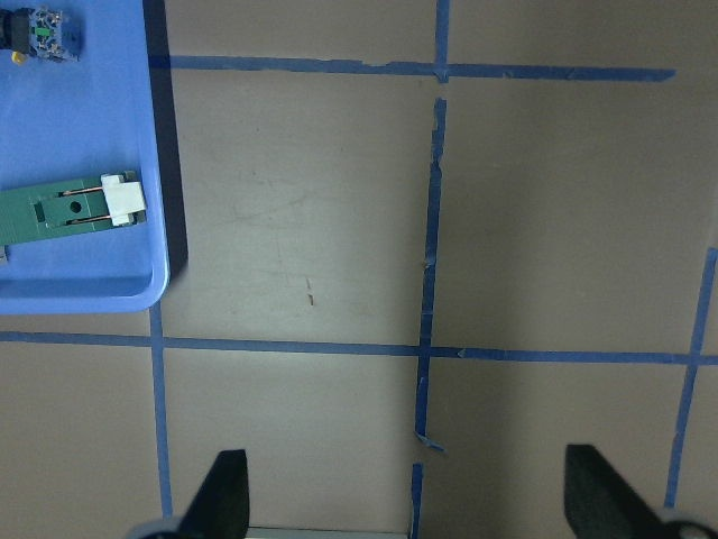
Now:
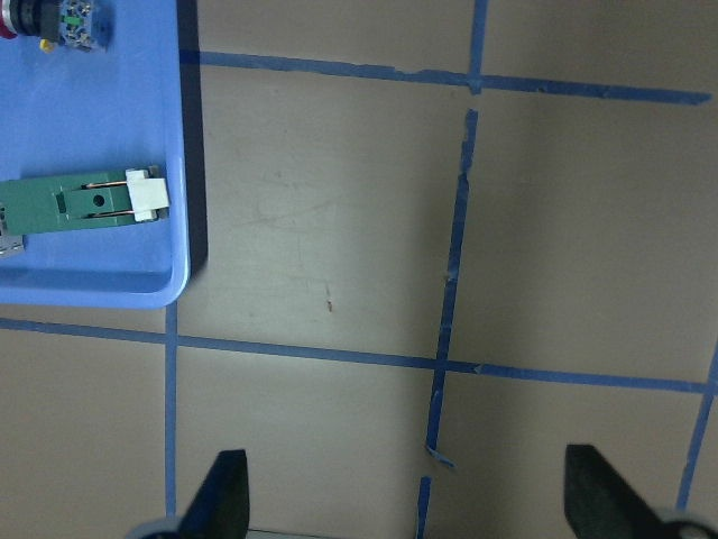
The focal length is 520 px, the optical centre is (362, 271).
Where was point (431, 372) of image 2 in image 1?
[415, 359]
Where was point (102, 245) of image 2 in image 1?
[84, 251]
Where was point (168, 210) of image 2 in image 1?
[145, 213]
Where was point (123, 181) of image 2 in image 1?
[99, 186]
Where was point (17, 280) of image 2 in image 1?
[1, 290]
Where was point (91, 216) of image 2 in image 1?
[69, 223]
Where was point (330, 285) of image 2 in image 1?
[311, 279]
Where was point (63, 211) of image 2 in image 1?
[42, 220]
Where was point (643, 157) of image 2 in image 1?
[610, 136]
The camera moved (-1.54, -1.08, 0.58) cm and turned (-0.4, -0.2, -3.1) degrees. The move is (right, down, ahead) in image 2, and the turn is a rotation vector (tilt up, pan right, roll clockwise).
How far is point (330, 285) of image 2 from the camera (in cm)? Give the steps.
In image 1: (311, 279)
Lens distortion: small
With the camera's turn undone = (311, 279) rotated by (0.4, 0.2, 3.1) degrees = (313, 273)
Shift in x = 313 - 330 = -17 px
Pixels from centre = 313 - 362 = -49 px
Depth = (focal length * move right - pixels from centre * move ahead) / shift = (520 * (-1.54) - (-49) * 0.58) / (-17) = (-800.8 - (-28.42)) / (-17) = -772.38 / (-17) = 45.4 cm
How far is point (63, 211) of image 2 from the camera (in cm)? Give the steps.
In image 1: (42, 220)
Lens distortion: small
With the camera's turn undone = (42, 220) rotated by (0.4, 0.2, 3.1) degrees = (48, 199)
Shift in x = 48 - 63 = -15 px
Pixels from centre = 48 - 362 = -314 px
Depth = (focal length * move right - pixels from centre * move ahead) / shift = (520 * (-1.54) - (-314) * 0.58) / (-15) = (-800.8 - (-182.12)) / (-15) = -618.68 / (-15) = 41.2 cm
